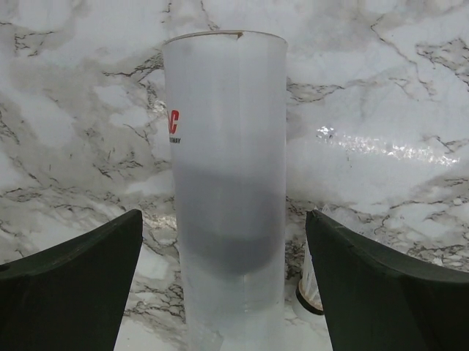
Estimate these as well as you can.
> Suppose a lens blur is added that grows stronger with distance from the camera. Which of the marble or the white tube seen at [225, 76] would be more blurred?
The marble
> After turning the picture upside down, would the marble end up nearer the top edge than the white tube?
Yes
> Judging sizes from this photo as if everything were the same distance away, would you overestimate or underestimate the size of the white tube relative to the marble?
Overestimate
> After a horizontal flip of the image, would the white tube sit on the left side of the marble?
No
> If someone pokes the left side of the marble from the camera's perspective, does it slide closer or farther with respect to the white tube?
Farther
